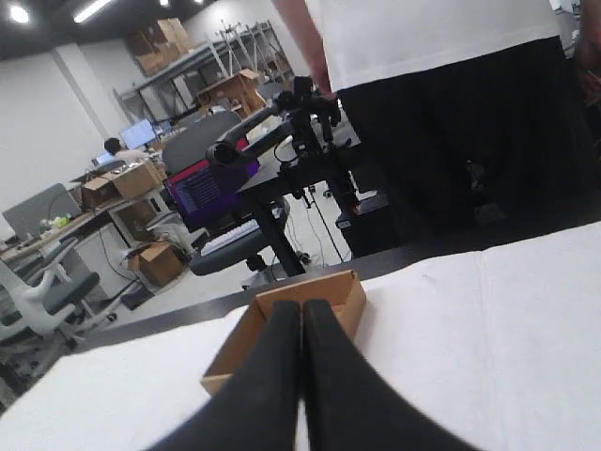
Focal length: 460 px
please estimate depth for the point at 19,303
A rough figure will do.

2.09 meters

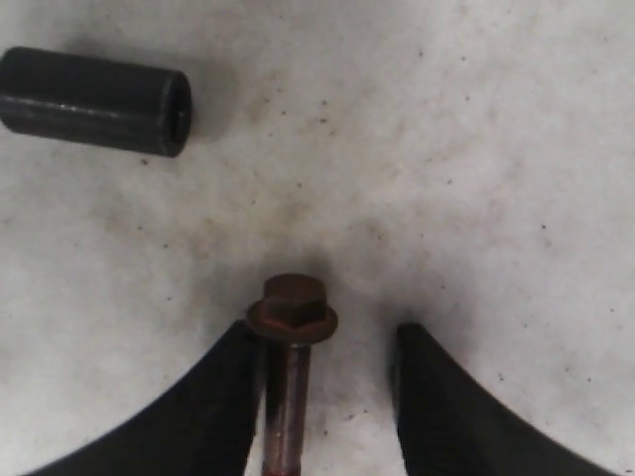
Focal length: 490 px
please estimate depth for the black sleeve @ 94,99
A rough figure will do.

0.10 meters

